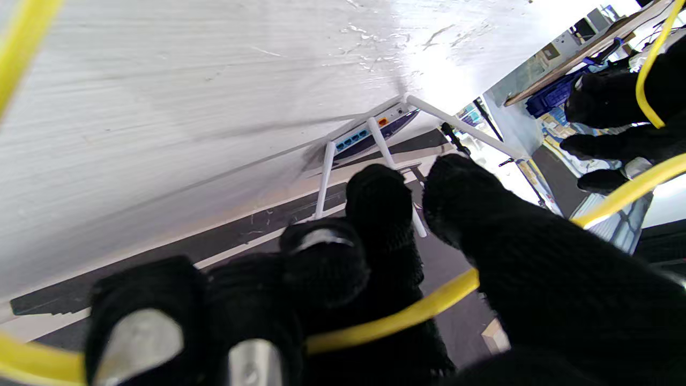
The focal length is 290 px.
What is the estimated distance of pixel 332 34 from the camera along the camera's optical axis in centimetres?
23.6

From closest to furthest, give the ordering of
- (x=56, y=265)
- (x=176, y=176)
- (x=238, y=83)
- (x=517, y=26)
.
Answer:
(x=238, y=83) → (x=176, y=176) → (x=56, y=265) → (x=517, y=26)

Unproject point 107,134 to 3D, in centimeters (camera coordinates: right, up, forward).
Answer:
(-16.3, 4.2, 20.4)

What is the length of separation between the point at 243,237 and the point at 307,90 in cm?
35.3

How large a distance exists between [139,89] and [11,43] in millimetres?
63

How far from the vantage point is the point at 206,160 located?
31.8cm

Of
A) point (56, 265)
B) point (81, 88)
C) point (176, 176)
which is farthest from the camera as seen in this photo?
point (56, 265)

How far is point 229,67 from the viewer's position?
209 millimetres

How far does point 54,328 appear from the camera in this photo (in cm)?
39.3

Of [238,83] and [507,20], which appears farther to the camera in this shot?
[507,20]

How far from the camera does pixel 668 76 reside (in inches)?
8.72

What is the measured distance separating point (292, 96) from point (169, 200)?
8.10 inches

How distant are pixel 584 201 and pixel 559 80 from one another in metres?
0.766

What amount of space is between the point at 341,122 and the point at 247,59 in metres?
0.237

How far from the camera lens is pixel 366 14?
0.237 metres

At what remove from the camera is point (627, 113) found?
242mm

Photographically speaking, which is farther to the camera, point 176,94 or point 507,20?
point 507,20

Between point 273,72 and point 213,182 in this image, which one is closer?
point 273,72

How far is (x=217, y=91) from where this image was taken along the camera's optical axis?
0.741 feet

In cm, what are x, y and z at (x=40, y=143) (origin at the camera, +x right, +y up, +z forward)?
(-18.6, 3.2, 17.9)

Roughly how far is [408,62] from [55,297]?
0.578m

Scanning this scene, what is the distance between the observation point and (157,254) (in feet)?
1.576

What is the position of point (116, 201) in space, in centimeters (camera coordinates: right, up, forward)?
(-22.5, -0.7, 29.5)
